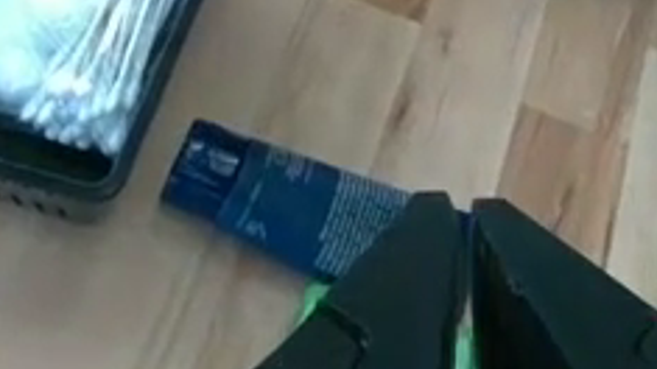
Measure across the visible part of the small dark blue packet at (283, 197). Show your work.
True size ~ 3.2 cm
Opposite edges: (265, 252), (299, 154)
Size in the image = sqrt((299 - 265)**2 + (252 - 154)**2) = 104 px
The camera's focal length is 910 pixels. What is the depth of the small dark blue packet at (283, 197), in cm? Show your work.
Depth = focal length * true size / size in the image = 910 * 3.2 / 104 = 28.0 cm
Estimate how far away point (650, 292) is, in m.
0.310
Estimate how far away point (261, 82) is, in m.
0.326
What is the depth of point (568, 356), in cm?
6.8
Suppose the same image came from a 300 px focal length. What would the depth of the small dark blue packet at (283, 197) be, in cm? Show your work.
Depth = focal length * true size / size in the image = 300 * 3.2 / 104 = 9.2 cm
